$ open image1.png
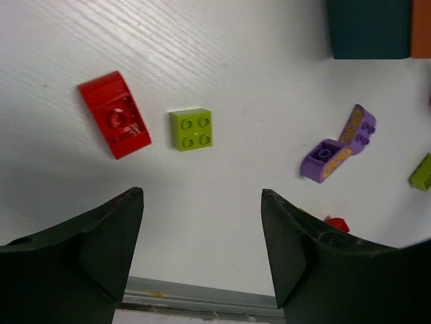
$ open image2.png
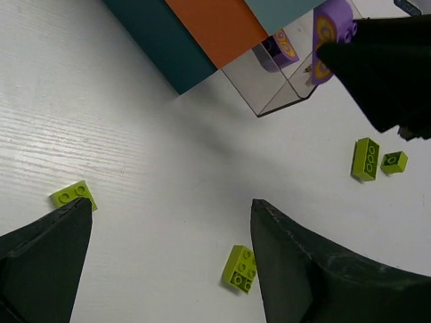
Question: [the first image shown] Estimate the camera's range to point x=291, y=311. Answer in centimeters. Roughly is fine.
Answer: 9 cm.

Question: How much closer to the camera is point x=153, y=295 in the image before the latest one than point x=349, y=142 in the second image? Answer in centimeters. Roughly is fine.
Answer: 30 cm.

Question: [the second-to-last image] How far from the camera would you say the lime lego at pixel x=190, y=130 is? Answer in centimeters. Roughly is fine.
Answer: 23 cm.

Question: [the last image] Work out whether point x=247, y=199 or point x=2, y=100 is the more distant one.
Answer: Point x=247, y=199.

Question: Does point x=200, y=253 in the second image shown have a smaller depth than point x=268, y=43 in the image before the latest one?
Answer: No.

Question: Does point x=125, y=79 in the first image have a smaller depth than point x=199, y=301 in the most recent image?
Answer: Yes.

